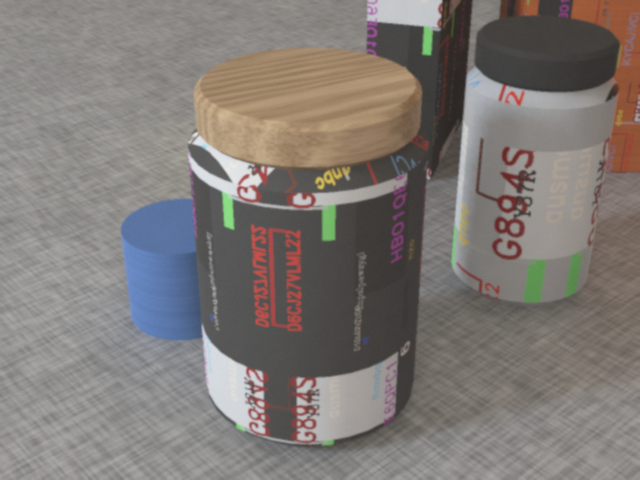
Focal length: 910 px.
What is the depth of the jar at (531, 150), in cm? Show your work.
True size ≈ 12.2 cm
Edge pixels: (506, 303), (554, 16)
Size in the image = sqrt((554 - 506)^2 + (303 - 16)^2) = 291 px
Distance = focal length * true size / size in the image = 910 * 12.2 / 291 = 38.2 cm
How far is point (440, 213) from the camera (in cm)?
47.3
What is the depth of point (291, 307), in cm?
28.5
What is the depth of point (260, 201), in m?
0.269
